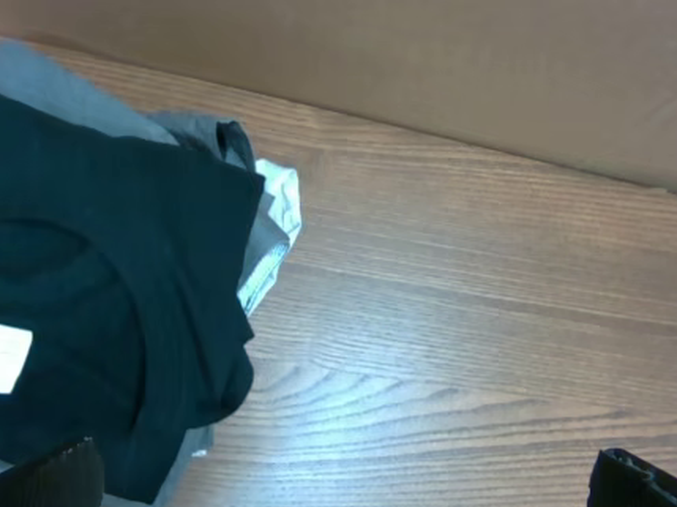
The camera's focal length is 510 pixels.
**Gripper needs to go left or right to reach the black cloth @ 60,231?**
left

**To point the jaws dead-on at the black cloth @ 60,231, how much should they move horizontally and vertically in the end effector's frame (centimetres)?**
left 16 cm, then down 3 cm

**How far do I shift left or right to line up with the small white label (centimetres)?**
left 18 cm

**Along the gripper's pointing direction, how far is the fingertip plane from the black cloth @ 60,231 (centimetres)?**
20 cm

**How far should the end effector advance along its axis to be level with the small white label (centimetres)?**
16 cm

